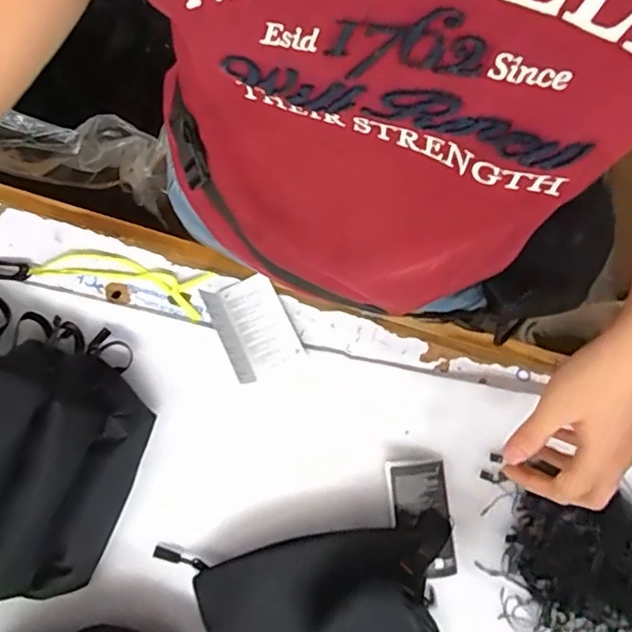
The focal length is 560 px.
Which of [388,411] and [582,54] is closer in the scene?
[582,54]

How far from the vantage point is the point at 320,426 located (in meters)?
0.53

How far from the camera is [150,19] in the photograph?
3.524 ft

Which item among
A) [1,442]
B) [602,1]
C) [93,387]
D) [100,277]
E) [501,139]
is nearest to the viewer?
[602,1]

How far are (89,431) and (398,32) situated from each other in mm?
395

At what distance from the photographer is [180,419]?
516mm

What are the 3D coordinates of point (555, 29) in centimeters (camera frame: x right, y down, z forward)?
(7.7, -9.4, 18.2)

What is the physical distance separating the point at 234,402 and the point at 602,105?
0.40 meters

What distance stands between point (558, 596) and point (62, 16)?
0.61 meters

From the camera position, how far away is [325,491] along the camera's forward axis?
20.83 inches

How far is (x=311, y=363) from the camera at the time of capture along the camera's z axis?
1.749 feet

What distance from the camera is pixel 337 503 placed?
0.53m

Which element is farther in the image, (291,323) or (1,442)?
(291,323)

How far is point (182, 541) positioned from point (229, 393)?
0.13 metres

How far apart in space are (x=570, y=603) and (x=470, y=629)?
0.08 meters

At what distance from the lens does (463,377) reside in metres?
0.55

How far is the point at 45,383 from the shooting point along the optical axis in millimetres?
452

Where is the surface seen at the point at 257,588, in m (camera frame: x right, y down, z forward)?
(-0.052, 0.220, 0.498)

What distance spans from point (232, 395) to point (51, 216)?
0.25m

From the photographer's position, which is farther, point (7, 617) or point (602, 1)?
point (7, 617)

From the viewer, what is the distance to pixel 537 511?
0.53m

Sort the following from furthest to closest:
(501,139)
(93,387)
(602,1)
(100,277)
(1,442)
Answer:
(100,277)
(93,387)
(1,442)
(501,139)
(602,1)

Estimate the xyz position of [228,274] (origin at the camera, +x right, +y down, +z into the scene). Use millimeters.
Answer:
(-87, -41, 538)
